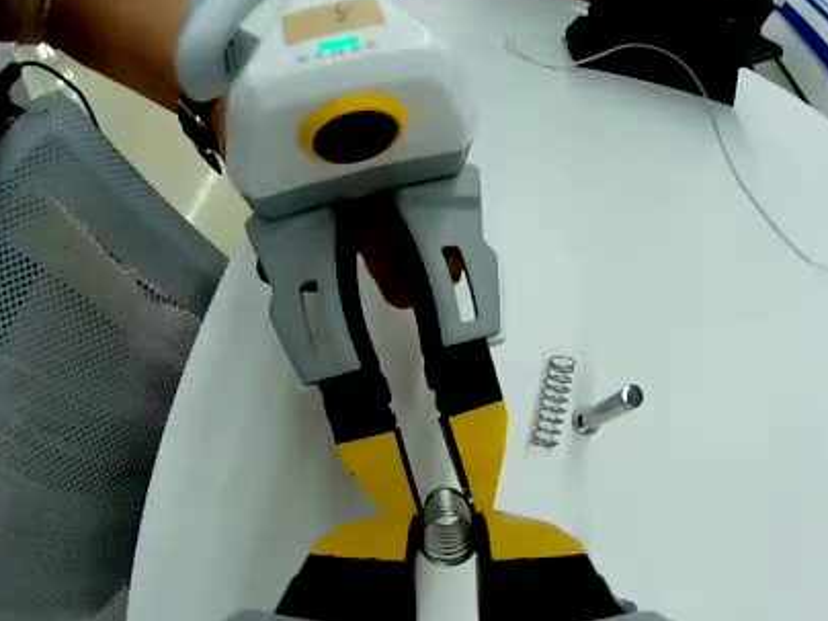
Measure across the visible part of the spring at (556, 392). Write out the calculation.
True size ~ 5.5 cm
Opposite edges: (543, 448), (566, 354)
Apparent size = sqrt((566 - 543)**2 + (448 - 354)**2) = 97 px
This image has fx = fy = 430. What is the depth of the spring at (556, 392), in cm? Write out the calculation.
Depth = focal length * true size / apparent size = 430 * 5.5 / 97 = 24.4 cm
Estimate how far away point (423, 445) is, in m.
0.220
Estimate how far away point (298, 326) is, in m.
0.139
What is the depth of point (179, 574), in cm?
17.1
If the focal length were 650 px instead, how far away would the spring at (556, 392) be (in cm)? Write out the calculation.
Depth = focal length * true size / apparent size = 650 * 5.5 / 97 = 36.9 cm
